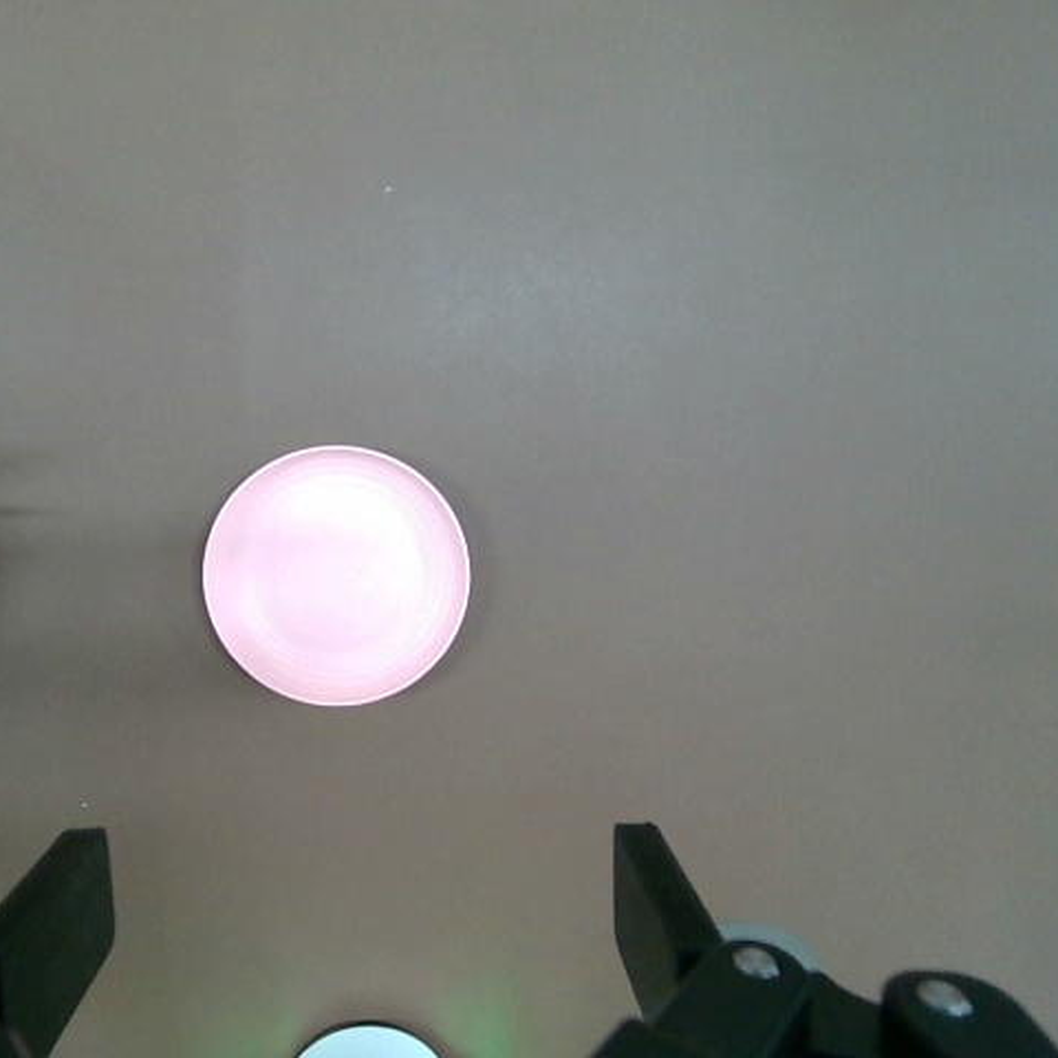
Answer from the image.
Query: Tell me the width of the pale pink plate in the real world.
Result: 197 mm.
Query: Depth reading at the pale pink plate?
Result: 648 mm.
